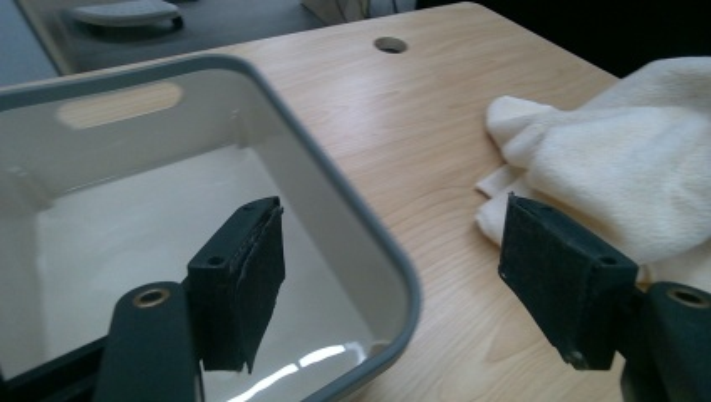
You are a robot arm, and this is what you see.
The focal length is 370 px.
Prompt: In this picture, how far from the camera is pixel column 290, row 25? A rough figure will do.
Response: ~1764 millimeters

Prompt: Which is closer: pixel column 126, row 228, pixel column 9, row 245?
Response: pixel column 9, row 245

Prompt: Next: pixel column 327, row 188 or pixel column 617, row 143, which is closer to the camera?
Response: pixel column 327, row 188

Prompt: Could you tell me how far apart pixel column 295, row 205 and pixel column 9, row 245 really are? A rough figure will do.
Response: ~183 millimeters

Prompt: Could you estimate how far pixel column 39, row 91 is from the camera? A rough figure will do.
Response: ~241 millimeters

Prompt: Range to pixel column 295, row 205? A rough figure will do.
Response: ~295 millimeters

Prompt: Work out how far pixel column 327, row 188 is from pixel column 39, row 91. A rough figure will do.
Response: ~206 millimeters

